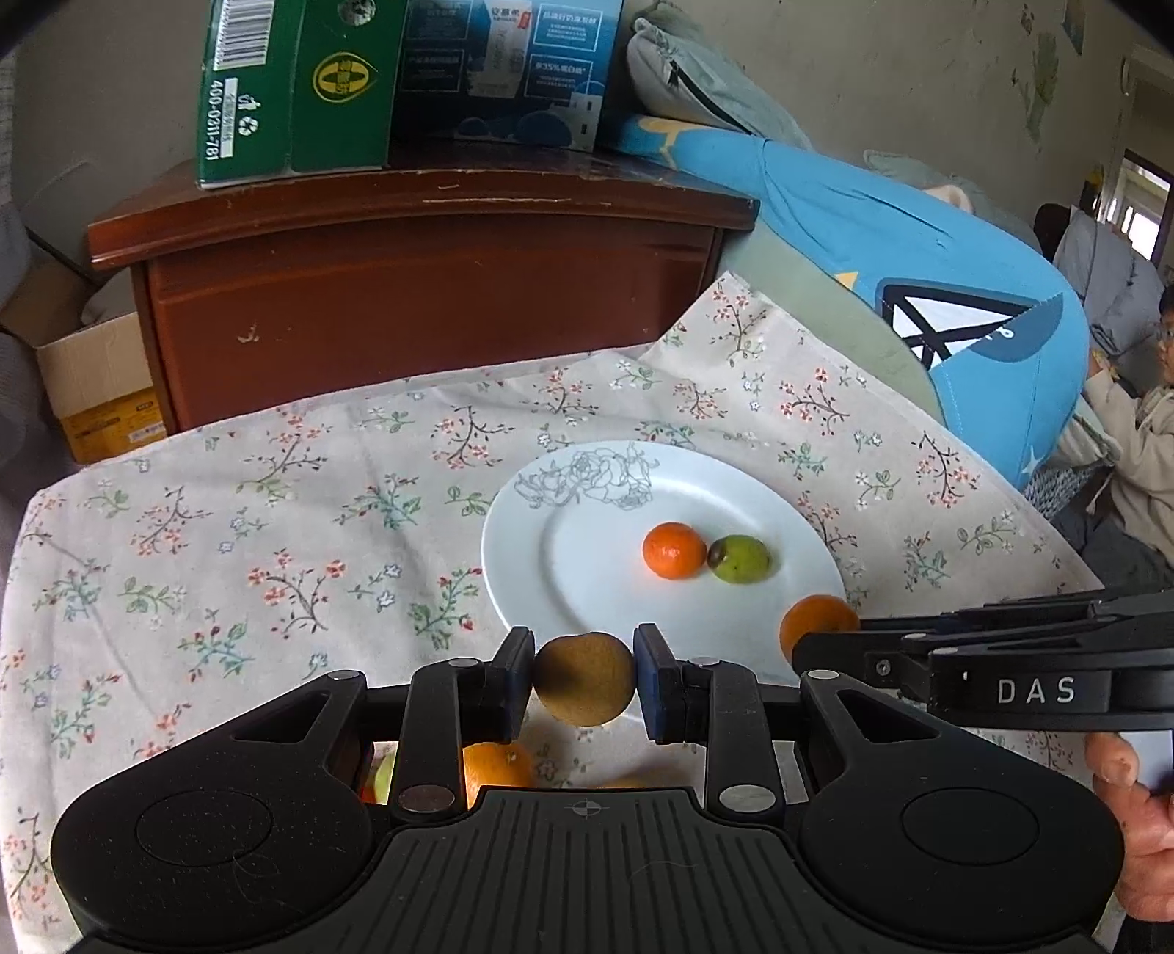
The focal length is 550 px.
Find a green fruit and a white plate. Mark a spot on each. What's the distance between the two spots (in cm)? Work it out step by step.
Green fruit: at (739, 558), depth: about 28.2 cm
White plate: at (569, 525), depth: about 30.9 cm
Gap in the image plane: about 9.3 cm
Depth gap = 30.9 - 28.2 = 2.7 cm
Straight-line distance = sqrt(gap in the image plane^2 + depth gap^2) = sqrt(9.3^2 + 2.7^2) = 9.7 cm
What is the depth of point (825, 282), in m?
0.375
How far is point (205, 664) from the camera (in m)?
0.203
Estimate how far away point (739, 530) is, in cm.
33.0
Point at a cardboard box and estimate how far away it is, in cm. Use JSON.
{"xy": [299, 78], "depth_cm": 19.2}
